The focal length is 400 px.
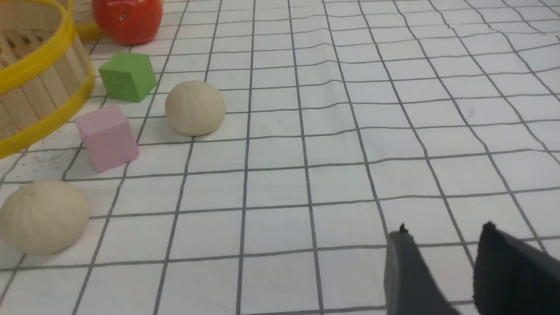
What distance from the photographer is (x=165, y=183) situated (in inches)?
12.18

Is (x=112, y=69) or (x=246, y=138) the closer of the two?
(x=246, y=138)

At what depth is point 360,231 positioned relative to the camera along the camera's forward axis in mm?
266

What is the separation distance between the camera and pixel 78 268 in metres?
0.256

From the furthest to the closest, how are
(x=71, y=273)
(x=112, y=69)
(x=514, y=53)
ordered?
(x=514, y=53) → (x=112, y=69) → (x=71, y=273)

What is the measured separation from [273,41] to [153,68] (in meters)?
0.141

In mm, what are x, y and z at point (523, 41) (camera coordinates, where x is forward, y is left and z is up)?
(444, -262, 137)

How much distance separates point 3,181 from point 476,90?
0.421m

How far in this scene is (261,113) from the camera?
37.1 centimetres

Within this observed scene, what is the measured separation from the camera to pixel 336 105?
374 millimetres

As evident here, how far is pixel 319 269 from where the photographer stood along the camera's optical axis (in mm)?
247

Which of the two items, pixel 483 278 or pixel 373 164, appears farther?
pixel 373 164

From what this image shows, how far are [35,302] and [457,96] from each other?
37.0 cm

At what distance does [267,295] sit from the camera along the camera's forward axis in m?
0.236

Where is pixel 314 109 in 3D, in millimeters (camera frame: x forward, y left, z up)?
(371, -24, 52)

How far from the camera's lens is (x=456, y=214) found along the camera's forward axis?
0.901ft

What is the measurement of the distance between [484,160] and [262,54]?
261mm

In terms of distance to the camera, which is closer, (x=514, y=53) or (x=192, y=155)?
(x=192, y=155)

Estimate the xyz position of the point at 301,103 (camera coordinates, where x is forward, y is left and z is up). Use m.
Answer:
(0.380, -0.013, 0.059)

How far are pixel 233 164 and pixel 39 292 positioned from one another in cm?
15.4

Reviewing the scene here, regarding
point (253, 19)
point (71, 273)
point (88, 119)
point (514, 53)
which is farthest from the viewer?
point (253, 19)

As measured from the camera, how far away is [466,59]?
16.64 inches

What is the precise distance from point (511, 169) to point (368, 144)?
0.108m
